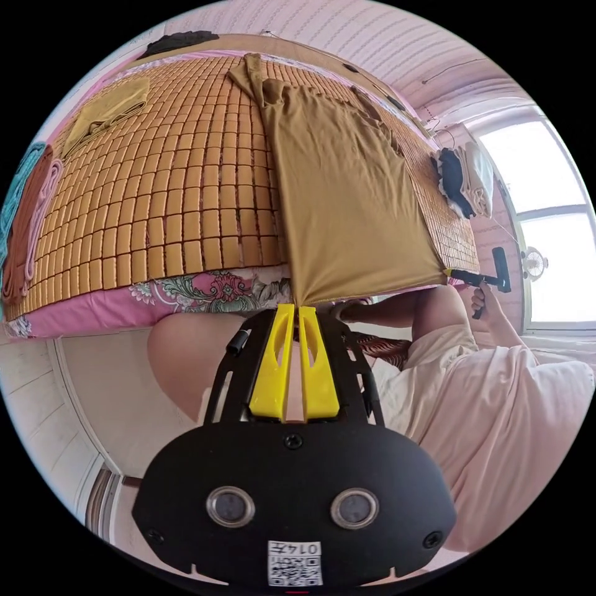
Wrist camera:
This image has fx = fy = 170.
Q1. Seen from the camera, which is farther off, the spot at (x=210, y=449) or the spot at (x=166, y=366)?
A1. The spot at (x=166, y=366)

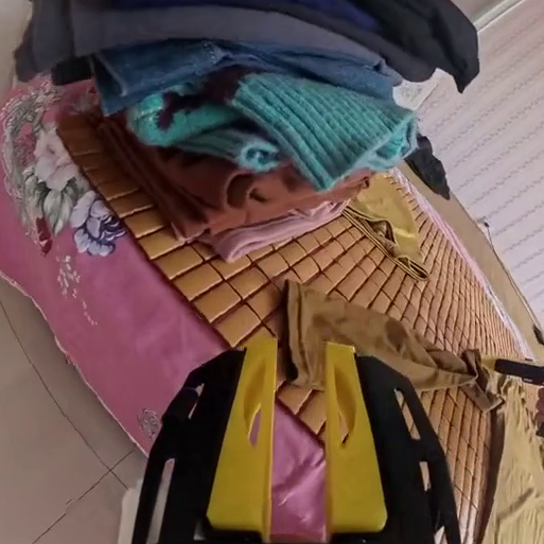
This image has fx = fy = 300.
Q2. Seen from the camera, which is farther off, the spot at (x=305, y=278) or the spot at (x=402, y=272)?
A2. The spot at (x=402, y=272)

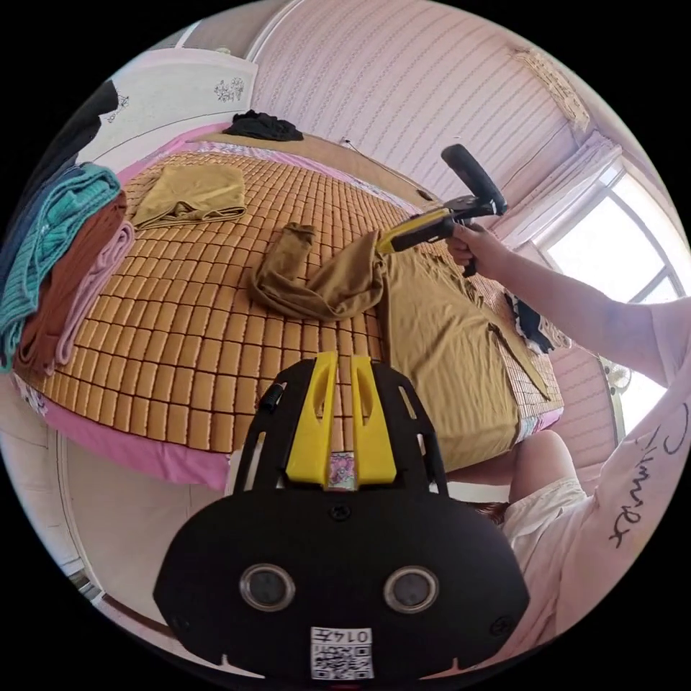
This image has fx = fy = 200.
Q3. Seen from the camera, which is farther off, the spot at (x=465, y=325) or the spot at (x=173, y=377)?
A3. The spot at (x=465, y=325)

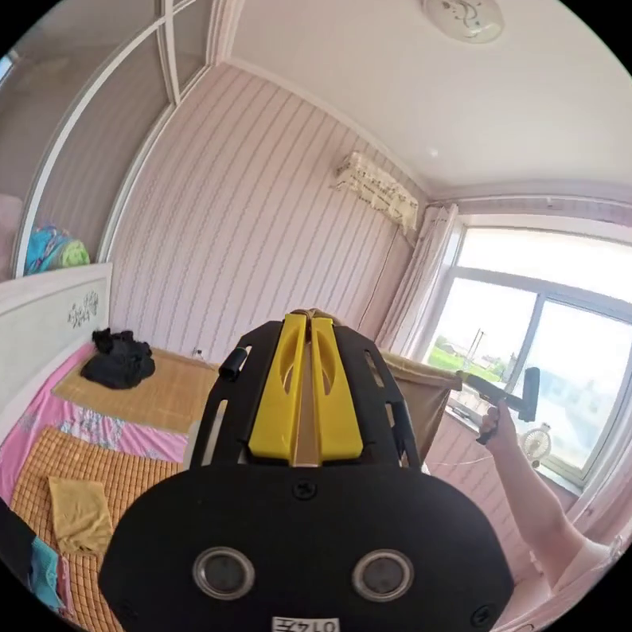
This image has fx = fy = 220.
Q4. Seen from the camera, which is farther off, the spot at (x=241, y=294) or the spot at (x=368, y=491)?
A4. The spot at (x=241, y=294)

